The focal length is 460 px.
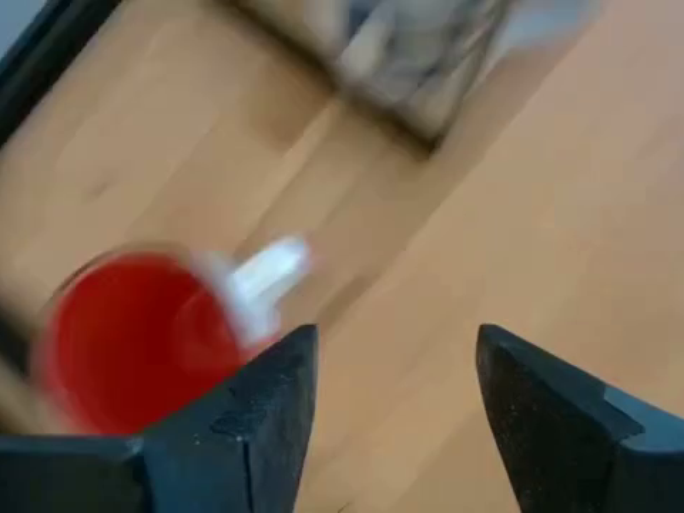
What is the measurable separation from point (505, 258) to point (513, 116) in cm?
8.9

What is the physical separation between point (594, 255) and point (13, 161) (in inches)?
14.56

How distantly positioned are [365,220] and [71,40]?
0.712 feet

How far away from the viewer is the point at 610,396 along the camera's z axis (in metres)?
0.068

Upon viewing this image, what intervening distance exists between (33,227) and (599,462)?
332 millimetres

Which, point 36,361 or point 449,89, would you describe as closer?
point 449,89

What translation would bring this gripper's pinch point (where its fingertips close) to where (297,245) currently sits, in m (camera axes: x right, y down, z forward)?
(-0.040, -0.027, 0.178)

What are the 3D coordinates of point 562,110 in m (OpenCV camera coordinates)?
(0.137, -0.090, 0.282)

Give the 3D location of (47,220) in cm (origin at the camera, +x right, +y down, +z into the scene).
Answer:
(-18.6, -2.3, 29.5)

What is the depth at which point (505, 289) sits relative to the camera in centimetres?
27.9

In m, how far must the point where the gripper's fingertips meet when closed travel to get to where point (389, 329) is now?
0.175

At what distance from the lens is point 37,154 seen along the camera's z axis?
297mm

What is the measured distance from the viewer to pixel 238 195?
29.0 centimetres

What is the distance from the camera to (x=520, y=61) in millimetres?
284

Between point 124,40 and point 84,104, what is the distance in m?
0.048

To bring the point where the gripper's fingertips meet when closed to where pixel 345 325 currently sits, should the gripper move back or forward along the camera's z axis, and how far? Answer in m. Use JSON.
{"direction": "forward", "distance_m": 0.174}

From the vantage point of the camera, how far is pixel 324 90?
0.290m

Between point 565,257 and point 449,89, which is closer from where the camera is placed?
point 449,89

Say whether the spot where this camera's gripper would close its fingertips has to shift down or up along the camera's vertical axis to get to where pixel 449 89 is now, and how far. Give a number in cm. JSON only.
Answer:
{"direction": "up", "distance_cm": 11.0}

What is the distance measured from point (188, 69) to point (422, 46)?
0.147 m

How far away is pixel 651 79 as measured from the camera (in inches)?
11.01

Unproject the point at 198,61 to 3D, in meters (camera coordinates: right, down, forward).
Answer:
(-0.090, -0.123, 0.294)

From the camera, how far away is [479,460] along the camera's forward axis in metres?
0.276

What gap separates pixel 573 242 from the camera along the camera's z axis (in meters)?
0.278

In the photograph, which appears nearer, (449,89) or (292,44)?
(449,89)
